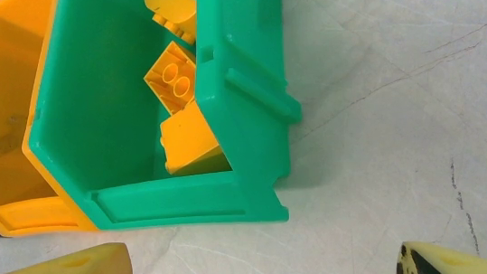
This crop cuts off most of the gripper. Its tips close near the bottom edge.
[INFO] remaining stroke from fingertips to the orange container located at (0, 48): 20.9 centimeters
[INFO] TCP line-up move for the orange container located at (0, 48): Left by 20.7 centimeters and up by 0.5 centimeters
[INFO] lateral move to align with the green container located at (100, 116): Left by 9.4 centimeters
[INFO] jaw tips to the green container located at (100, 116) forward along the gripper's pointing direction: 12.1 centimeters
